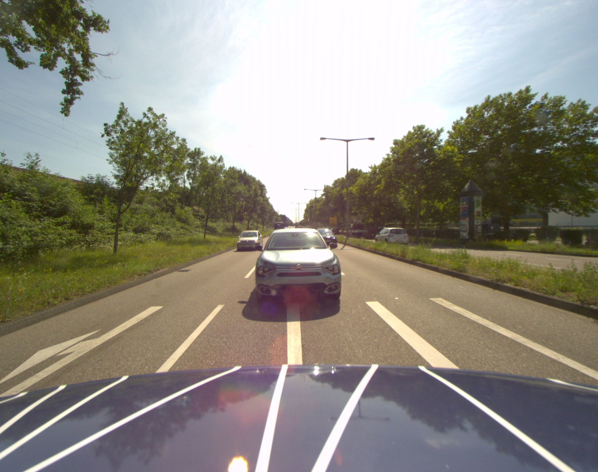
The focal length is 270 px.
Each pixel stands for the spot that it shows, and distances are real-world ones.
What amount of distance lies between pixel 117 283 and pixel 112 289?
491 mm

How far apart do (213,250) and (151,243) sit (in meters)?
5.36

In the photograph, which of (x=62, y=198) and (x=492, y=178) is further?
(x=492, y=178)

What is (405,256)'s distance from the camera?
1151 cm

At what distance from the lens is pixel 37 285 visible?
22.8ft

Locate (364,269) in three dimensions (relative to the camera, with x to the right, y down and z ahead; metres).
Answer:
(2.48, 1.27, 10.38)

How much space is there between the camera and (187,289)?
7.56 meters

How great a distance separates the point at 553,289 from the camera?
5.52m

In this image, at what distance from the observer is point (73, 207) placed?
48.9 ft

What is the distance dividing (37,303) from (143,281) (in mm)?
2748

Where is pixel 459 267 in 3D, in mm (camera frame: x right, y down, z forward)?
(4880, 959, 8404)

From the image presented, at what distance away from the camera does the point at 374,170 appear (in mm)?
42952

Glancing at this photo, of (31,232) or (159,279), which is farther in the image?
(31,232)

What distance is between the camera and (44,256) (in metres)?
11.4

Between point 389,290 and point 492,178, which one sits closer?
point 389,290

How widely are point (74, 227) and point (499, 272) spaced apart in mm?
19596

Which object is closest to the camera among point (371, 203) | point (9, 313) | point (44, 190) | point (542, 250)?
point (9, 313)

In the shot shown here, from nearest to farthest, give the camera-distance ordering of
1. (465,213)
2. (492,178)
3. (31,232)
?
(31,232) → (465,213) → (492,178)

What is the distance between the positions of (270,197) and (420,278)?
1925 inches

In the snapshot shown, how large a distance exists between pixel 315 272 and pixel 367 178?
4340 centimetres

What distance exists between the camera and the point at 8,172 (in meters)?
13.3

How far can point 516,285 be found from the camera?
234 inches

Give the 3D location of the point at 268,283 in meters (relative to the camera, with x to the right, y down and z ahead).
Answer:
(-0.59, 0.88, 4.93)
